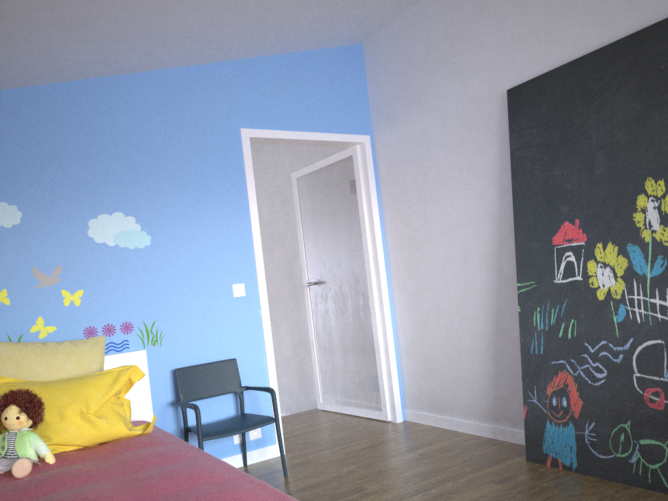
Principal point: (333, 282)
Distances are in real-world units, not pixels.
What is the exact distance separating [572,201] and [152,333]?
7.84ft

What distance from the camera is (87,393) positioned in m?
2.52

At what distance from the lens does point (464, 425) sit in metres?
3.75

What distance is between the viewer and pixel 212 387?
3.44 m

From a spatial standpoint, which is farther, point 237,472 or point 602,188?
point 602,188

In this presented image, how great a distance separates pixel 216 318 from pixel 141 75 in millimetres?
1510

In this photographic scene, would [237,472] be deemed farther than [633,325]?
No

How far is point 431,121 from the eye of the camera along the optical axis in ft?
12.4

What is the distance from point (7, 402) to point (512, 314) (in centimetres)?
257

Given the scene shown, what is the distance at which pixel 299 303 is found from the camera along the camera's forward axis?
5.51 meters

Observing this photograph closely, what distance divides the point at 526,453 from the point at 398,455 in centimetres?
74

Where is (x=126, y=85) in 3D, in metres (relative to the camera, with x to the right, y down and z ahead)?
(-1.21, -1.15, 3.38)

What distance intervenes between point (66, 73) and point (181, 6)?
0.82 m

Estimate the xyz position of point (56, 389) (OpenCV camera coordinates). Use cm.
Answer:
(-119, 46, 248)

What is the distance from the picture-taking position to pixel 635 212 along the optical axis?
8.45 ft

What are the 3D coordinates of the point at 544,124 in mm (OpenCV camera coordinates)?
(1088, -814, 2987)

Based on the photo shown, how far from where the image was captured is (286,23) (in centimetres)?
339

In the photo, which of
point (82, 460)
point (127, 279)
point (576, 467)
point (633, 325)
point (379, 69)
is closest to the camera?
point (82, 460)

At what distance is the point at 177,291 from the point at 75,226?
0.67 m

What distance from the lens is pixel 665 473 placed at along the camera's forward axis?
8.04 feet

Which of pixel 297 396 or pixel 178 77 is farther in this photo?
pixel 297 396

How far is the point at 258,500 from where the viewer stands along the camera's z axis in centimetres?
165

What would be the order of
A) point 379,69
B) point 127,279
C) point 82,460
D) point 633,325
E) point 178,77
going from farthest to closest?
point 379,69
point 178,77
point 127,279
point 633,325
point 82,460
